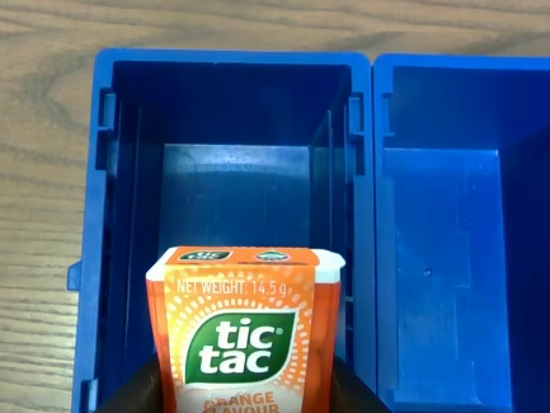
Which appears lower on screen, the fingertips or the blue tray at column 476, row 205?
the fingertips
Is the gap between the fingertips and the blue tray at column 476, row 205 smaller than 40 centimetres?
yes
